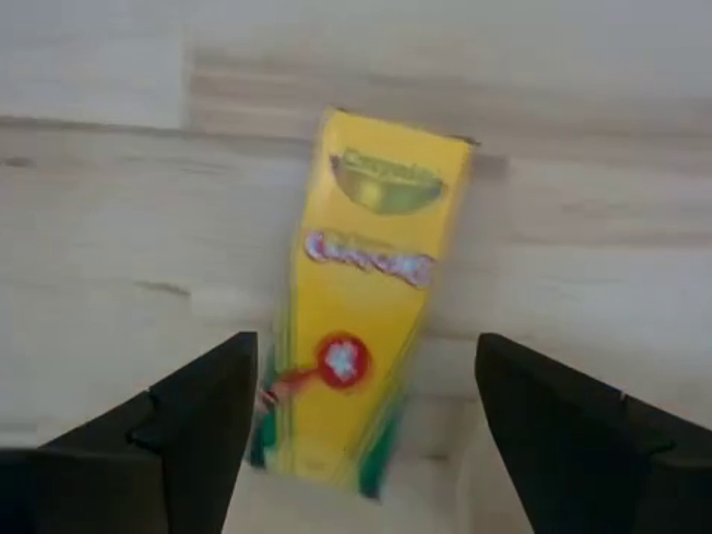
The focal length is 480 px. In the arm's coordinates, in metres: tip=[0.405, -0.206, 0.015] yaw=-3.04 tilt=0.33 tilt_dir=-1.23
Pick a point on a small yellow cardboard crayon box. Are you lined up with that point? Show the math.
Small yellow cardboard crayon box: pixel (359, 297)
Going straight down, the gripper lands at: (369, 341)
Error right in the picture ≈ -0.002 m
Error up in the picture ≈ 0.011 m
Picture right, in the arm's axes = (cos(yaw), sin(yaw)) = (cos(-3.04), sin(-3.04)) = (-0.995, -0.101)
Picture up, in the arm's axes = (-sin(yaw), cos(yaw)) = (0.101, -0.995)
Move = error right * picture right + error up * picture up = -0.002 * (-0.995, -0.101) + 0.011 * (0.101, -0.995) = (0.003, -0.011) m
Target = tip + move = (0.405, -0.206) + (0.003, -0.011) = (0.408, -0.217) m
Length of the move = sqrt(0.003^2 + (-0.011)^2) = 0.011 m
Lined up (within 0.02 m)? 0.011 < 0.02, so yes
